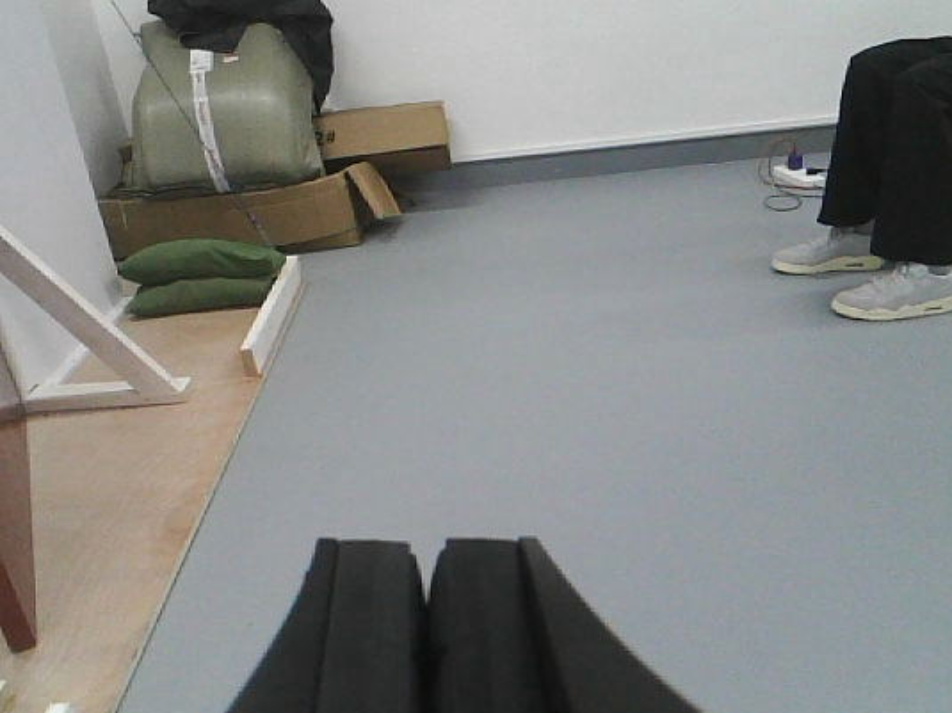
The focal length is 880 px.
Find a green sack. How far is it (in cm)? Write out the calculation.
Position in the image: (187, 256)
Endpoints: (119, 266), (279, 253)
Size in the image = √((279 - 119)² + (266 - 253)²) = 161 px
True size ≈ 46.6 cm
Depth = focal length × true size / size in the image = 880 × 46.6 / 161 = 254.7 cm
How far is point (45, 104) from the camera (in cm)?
236.2
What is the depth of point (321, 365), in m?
2.25
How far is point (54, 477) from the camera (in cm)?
189.4
